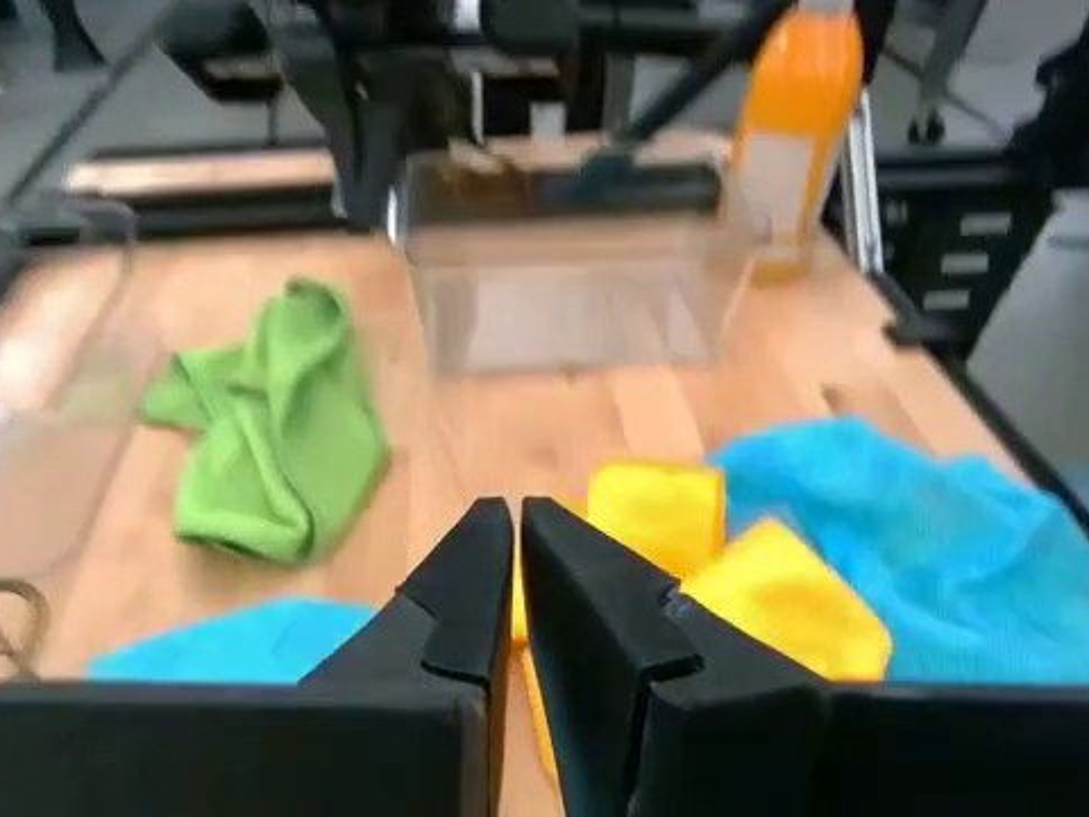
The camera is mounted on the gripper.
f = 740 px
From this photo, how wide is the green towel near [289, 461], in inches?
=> About 4.5 inches.
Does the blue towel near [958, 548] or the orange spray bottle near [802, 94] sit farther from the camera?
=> The orange spray bottle.
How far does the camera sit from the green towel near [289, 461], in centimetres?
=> 43.0 centimetres, roughly.
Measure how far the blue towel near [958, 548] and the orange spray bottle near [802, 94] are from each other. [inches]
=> 12.8 inches
